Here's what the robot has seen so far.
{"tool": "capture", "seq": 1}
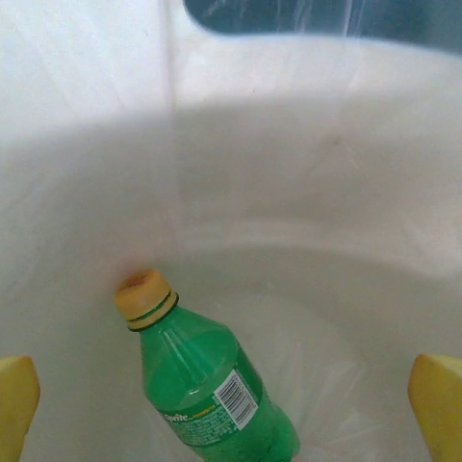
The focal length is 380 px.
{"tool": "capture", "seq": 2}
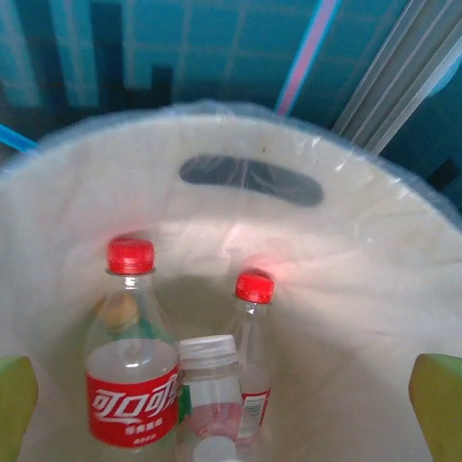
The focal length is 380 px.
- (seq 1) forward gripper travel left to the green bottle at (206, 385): 8 centimeters.
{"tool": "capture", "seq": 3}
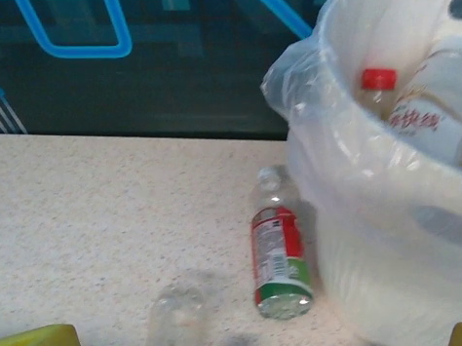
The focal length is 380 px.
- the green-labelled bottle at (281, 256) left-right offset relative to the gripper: 2 centimeters to the right.
